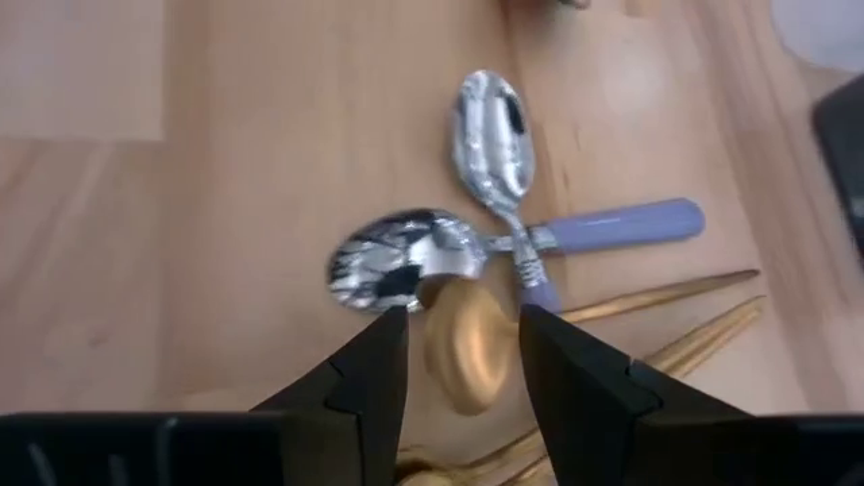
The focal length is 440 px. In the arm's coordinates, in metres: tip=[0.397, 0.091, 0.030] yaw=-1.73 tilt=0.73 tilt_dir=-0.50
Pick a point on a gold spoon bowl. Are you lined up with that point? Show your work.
Gold spoon bowl: pixel (465, 343)
Spot straight below the gripper: (444, 330)
Error right in the image ~ 0.006 m
Error up in the image ~ -0.003 m
Image right, in the arm's axes = (cos(yaw), sin(yaw)) = (cos(-1.73), sin(-1.73)) = (-0.159, -0.987)
Image up, in the arm's axes = (-sin(yaw), cos(yaw)) = (0.987, -0.159)
Move = error right * image right + error up * image up = 0.006 * (-0.159, -0.987) + (-0.003) * (0.987, -0.159) = (-0.004, -0.005) m
New position = tip + move = (0.397, 0.091) + (-0.004, -0.005) = (0.393, 0.086) m
Length of the move = sqrt((-0.004)**2 + (-0.005)**2) = 0.006 m
Lined up (within 0.02 m)? 0.006 < 0.02, so yes
